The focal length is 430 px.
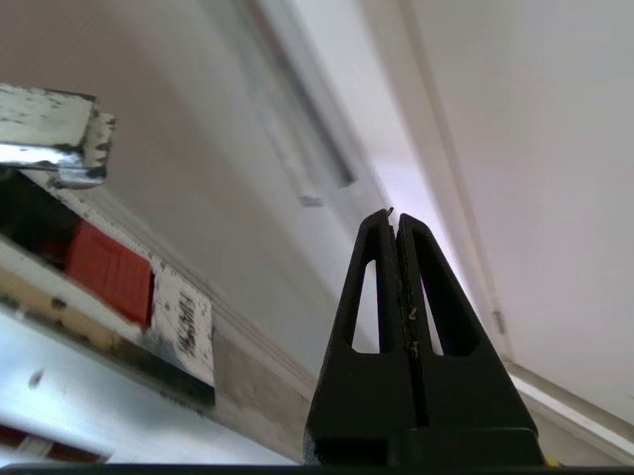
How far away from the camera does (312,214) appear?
74.8 cm

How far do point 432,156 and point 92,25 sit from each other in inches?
18.71

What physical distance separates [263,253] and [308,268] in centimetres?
10.0

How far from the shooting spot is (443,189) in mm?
715

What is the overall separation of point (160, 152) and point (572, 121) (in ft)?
1.661

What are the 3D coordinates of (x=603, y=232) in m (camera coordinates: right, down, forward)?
(0.406, -0.007, 0.564)

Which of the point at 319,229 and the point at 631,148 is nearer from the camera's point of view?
the point at 631,148

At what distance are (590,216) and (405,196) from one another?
12.06 inches

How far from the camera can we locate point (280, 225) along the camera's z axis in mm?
717

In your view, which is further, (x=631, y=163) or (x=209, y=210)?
(x=209, y=210)

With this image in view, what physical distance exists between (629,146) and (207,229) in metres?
0.554

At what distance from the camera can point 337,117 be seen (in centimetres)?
70.9

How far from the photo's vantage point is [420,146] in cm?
65.5

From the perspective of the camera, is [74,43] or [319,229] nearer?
[74,43]

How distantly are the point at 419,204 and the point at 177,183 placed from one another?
0.406m

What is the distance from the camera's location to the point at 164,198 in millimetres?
586

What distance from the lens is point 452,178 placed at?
2.320ft

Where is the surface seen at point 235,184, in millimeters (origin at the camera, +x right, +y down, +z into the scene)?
(-118, -79, 651)

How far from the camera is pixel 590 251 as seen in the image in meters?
0.605

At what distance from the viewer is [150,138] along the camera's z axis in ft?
1.818

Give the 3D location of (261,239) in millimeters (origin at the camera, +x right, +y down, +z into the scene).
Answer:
(-86, 3, 702)
